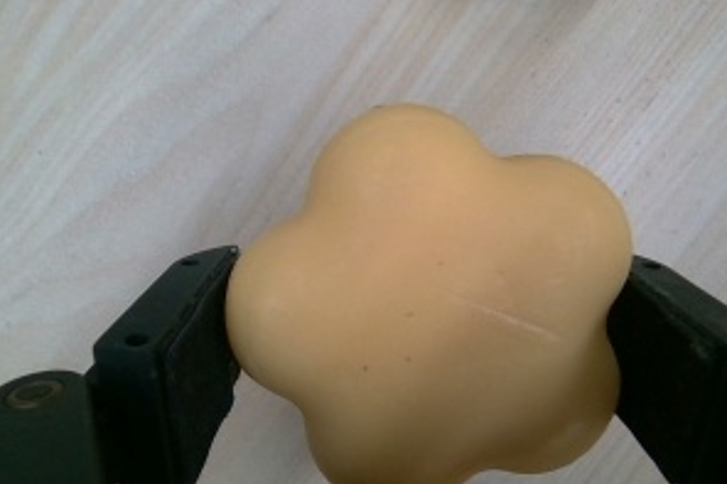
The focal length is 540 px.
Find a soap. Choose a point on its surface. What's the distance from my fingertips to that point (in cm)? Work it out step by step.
Where the fingertips would meet: pixel (428, 294), depth ≈ 11.2 cm
Soap: pixel (421, 296), depth ≈ 7.8 cm
Forward = object depth - fingertip depth = 7.8 - 11.2 = -3.4 cm
Right of the fingertips ≈ -0.4 cm
Down from the fingertips ≈ 0.0 cm
Distance = √(forward² + right² + down²) = √((-3.4)² + (-0.4)² + 0.0²) = 3.4 cm
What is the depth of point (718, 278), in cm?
17.1
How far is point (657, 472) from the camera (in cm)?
17.3
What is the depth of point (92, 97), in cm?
15.2
